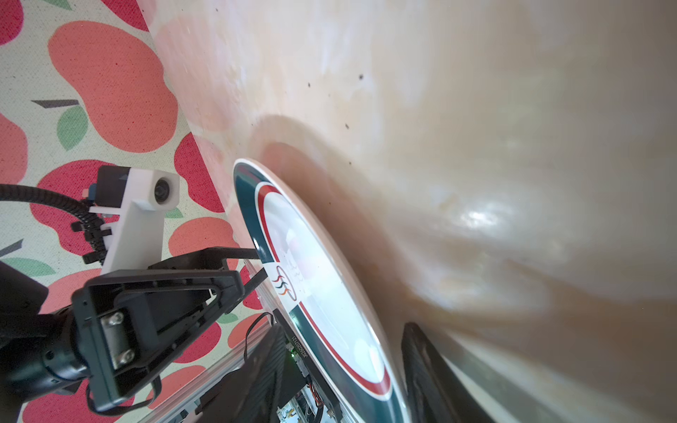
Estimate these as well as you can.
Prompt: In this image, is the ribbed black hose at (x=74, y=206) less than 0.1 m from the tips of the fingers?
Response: no

